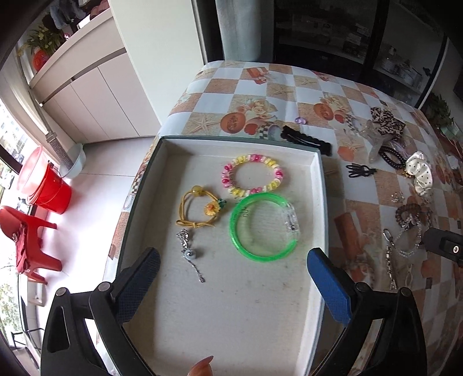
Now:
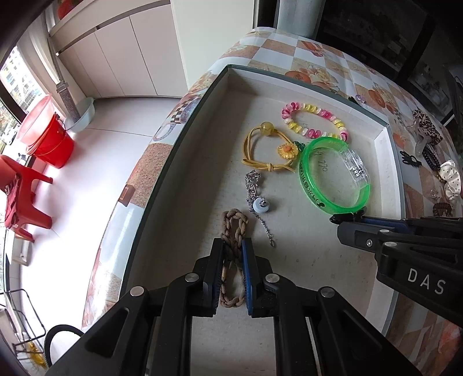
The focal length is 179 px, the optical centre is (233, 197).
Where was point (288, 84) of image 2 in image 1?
[215, 142]
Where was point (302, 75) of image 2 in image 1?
[238, 115]
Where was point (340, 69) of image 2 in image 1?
[283, 91]
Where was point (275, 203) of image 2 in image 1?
[203, 250]
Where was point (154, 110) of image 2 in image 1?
[139, 151]
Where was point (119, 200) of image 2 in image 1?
[108, 255]
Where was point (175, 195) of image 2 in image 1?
[138, 252]
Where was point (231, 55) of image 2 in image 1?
[176, 111]
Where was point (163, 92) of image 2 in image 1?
[144, 133]
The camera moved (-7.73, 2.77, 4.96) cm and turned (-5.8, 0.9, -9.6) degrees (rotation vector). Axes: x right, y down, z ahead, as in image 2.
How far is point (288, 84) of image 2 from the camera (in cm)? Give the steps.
Match in image 1: (215, 142)
Lens distortion: too large to triangulate
Depth ≈ 16.1 cm
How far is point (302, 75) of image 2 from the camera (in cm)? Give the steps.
Match in image 1: (238, 115)
Lens distortion: too large to triangulate
Depth ≈ 21.3 cm
